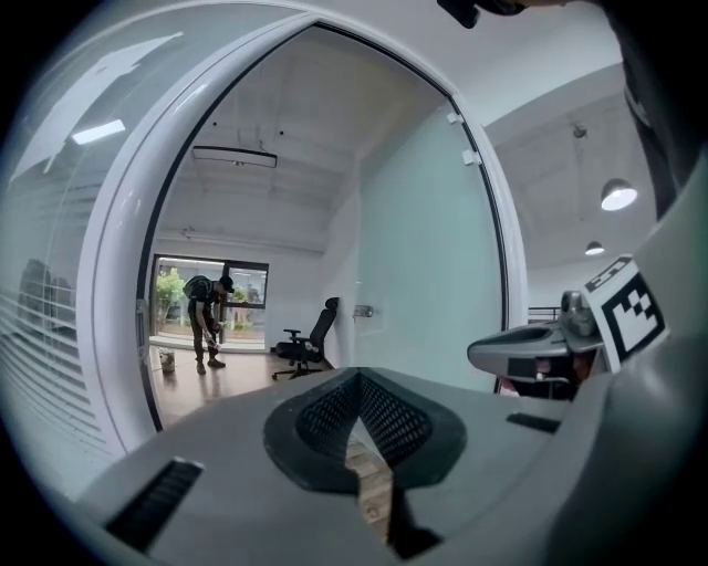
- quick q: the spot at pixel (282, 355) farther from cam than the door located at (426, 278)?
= Yes.
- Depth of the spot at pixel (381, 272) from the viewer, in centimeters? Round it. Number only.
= 110
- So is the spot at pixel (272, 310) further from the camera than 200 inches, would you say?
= No.
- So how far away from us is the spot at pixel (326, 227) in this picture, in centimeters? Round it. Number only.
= 343
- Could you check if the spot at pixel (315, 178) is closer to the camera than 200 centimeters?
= No.
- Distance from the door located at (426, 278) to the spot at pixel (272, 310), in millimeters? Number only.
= 3184
